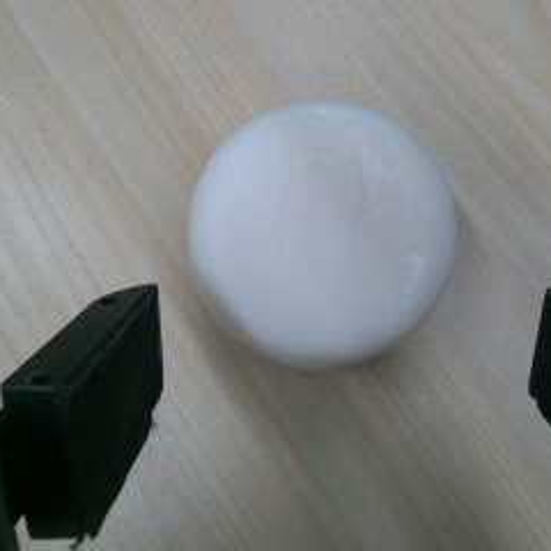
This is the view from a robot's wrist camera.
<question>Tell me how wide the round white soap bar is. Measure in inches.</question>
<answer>roughly 2.4 inches</answer>
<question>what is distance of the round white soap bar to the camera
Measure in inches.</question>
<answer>roughly 4.5 inches</answer>
